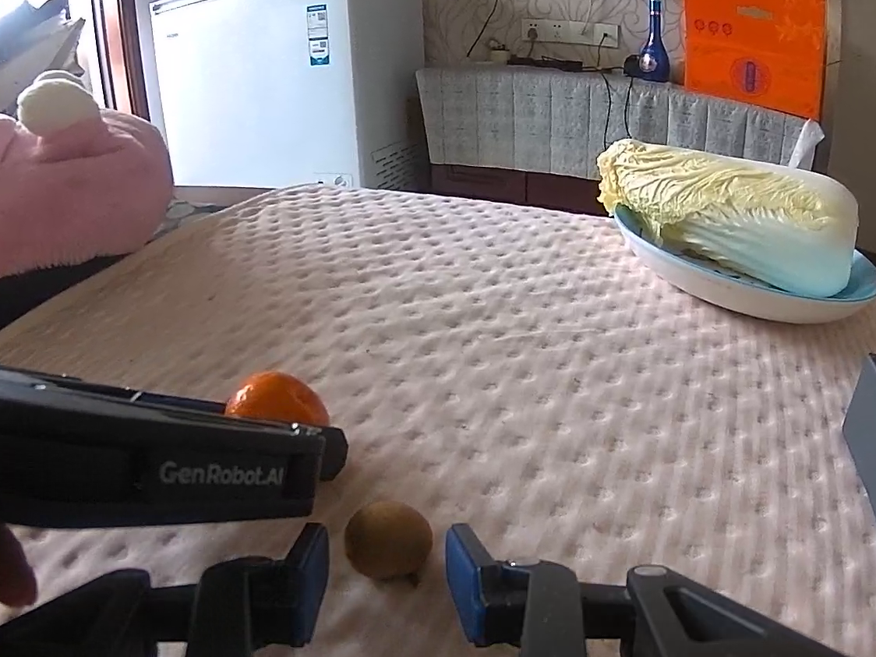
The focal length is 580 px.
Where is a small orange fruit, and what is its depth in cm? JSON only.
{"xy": [270, 393], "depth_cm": 20.5}
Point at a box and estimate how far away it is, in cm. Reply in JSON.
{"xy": [755, 34], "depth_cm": 106.4}
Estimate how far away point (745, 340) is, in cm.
28.0
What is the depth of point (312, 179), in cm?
176.8
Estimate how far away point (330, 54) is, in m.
1.488
